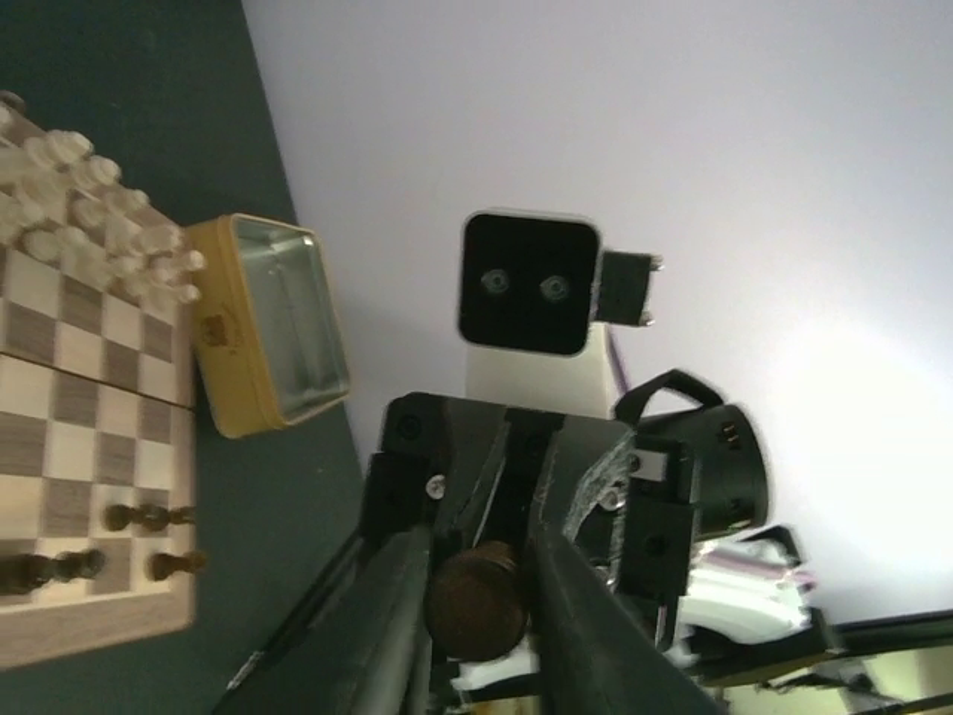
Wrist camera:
Query: Horizontal and vertical move so the jaws point at the dark brown chessman at (164,565)? (Unit: centimeters) No need to be exact. Use a full sentence.
Result: Lining up the fingers on the dark brown chessman at (164,565) means moving them 19 centimetres left and 19 centimetres down.
Query: Going 10 centimetres along the direction the fingers point: short of the board at (97,423) still?
Result: yes
Query: How far ahead of the fingertips is the dark brown chessman at (164,565), measured along the gripper's pointing direction? (Unit: centimeters) No need to be exact. Use a full sentence.
Result: The along-axis distance from the fingertips to the dark brown chessman at (164,565) works out to 19 centimetres.
Query: My fingers vs the board at (97,423): how far apart, left to right? (Unit: centimeters) No need to be exact. Use a full sentence.
Result: To line the gripper up with the board at (97,423), it needs to move 22 centimetres left.
